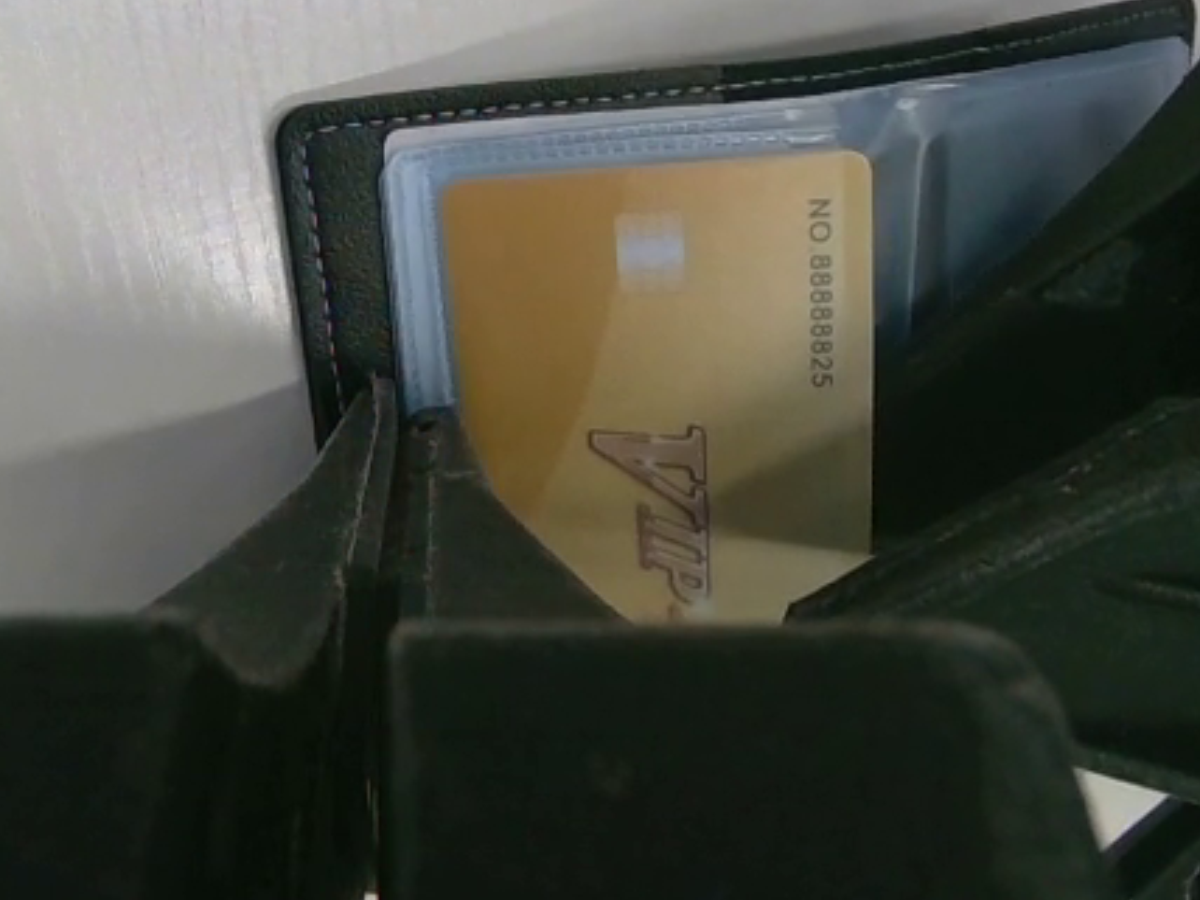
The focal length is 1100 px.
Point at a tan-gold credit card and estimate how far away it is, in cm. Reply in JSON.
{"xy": [663, 321], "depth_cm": 14.0}
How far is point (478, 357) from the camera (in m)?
0.142
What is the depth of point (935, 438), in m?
0.145
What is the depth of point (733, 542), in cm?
14.7
